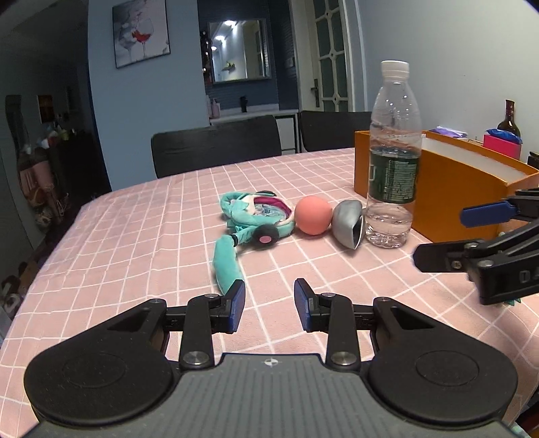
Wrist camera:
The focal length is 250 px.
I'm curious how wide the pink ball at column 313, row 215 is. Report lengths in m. 0.049 m
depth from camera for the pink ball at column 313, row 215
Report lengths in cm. 31.0 cm
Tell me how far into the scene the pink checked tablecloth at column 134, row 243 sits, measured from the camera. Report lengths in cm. 35.5 cm
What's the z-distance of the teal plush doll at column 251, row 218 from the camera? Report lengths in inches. 12.2 in
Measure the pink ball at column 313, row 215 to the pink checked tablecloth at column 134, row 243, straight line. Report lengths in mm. 273 mm
